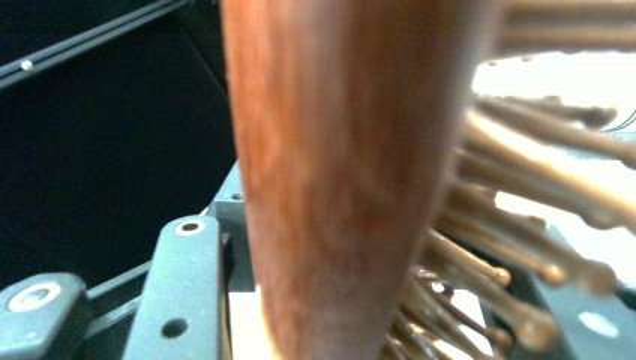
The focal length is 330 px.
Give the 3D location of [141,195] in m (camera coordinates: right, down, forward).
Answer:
(-0.575, 0.053, 1.063)

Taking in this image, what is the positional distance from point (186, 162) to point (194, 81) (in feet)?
0.918

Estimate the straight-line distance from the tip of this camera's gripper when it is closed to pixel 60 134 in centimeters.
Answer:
107.5

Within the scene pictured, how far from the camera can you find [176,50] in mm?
1065

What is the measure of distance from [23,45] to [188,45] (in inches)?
16.74

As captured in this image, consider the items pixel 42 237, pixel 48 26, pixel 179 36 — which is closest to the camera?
pixel 48 26

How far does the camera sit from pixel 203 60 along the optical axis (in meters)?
1.121

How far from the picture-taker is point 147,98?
1028mm

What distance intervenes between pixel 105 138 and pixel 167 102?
215 millimetres

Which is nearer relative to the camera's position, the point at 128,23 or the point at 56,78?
the point at 56,78

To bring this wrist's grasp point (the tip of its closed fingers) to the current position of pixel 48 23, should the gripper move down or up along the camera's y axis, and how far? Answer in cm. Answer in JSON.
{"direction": "up", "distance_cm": 41.3}

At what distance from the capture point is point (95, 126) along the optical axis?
37.31 inches

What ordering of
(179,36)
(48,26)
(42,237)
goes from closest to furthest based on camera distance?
(48,26) → (42,237) → (179,36)

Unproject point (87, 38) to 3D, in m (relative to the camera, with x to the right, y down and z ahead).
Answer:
(-0.636, -0.391, 0.895)

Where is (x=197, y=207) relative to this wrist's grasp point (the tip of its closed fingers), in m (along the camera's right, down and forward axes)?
(-0.445, 0.096, 1.071)

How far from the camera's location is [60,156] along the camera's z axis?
2.981 feet

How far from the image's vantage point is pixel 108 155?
3.226 feet

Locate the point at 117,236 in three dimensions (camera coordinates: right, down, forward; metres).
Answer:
(-0.641, 0.182, 1.040)

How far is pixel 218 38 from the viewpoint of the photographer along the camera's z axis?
114.3 centimetres

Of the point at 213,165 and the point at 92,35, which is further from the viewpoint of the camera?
the point at 213,165

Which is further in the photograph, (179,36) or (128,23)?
(179,36)

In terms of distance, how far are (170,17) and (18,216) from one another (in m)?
0.726

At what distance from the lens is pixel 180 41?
3.512 feet

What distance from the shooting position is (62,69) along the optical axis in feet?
2.861

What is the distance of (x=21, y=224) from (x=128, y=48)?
574 mm

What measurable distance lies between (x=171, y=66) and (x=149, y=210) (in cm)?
48.2
